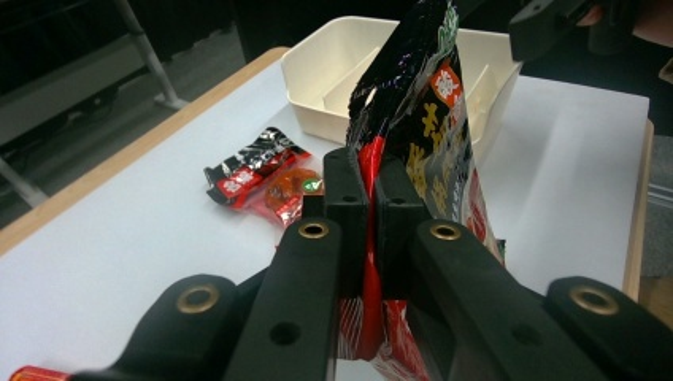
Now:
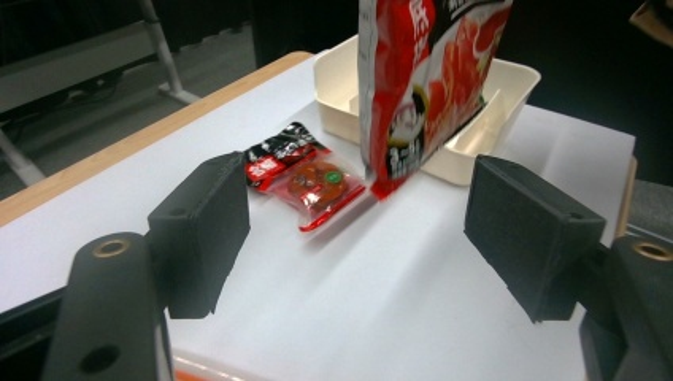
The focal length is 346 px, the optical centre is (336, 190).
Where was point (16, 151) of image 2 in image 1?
[23, 181]
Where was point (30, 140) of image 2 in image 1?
[36, 168]
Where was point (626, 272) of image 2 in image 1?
on the gripper
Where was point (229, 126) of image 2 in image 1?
[204, 139]
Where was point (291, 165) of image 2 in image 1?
[268, 176]
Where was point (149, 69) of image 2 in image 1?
[144, 81]
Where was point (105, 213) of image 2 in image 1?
[77, 250]
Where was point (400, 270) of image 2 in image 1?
hidden
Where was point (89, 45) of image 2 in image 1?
[79, 65]
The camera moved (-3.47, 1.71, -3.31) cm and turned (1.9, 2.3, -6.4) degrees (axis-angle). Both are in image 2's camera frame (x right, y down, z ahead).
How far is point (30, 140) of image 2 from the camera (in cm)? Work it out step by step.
In image 1: (36, 168)
Lens distortion: small
Without the rotation = (36, 168) rotated by (-1.9, -2.3, 6.4) degrees = (16, 144)
Disparity in x = 16 - 30 = -14 px
Pixels from centre = 16 - 336 = -320 px
Depth = (focal length * move right - pixels from centre * move ahead) / disparity = (346 * (-3.47) - (-320) * (-3.31)) / (-14) = (-1200.62 - 1059.2) / (-14) = -2259.82 / (-14) = 161.4 cm
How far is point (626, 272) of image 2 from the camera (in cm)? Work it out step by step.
In image 1: it moves with the camera, so can't triangulate
Depth: about 6.3 cm
